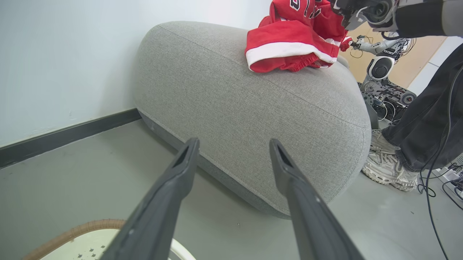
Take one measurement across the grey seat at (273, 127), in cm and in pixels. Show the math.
Physical size: about 52.3 cm
Edges: (133, 77), (364, 160)
Size in the image = sqrt((364 - 133)^2 + (160 - 77)^2) = 245 px
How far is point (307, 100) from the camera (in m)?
0.296
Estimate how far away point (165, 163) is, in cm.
50.1
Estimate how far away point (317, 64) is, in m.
0.368
